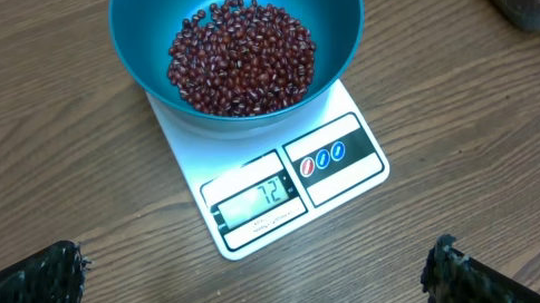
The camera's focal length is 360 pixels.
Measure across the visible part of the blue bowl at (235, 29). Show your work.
Physical size ≈ 16.2 cm
Edge pixels: (111, 28), (362, 28)
Size in pixels = 362 - 111 = 251 px
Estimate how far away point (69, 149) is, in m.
0.309
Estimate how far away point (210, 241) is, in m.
0.288
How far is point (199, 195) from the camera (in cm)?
28.0
